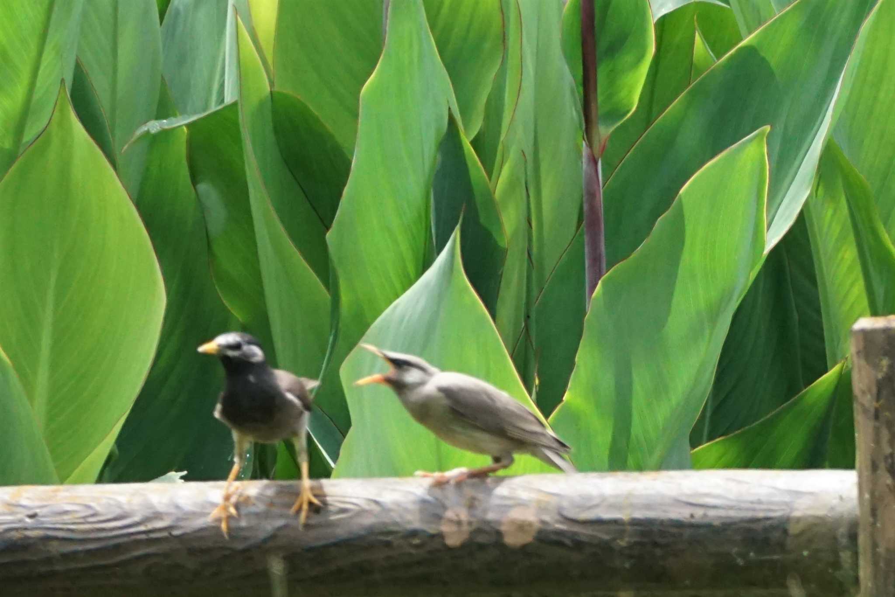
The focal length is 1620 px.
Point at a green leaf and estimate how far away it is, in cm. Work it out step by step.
Position in the image: (273, 239)
Endpoints: (237, 24), (312, 432)
Apparent span = sqrt((312 - 237)^2 + (432 - 24)^2) = 415 px
Actual span ≈ 40.0 cm
Depth = focal length * actual span / apparent span = 1620 * 40.0 / 415 = 156.1 cm
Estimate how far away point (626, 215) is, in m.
1.614
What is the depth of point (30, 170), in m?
1.368
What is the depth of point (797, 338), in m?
1.782
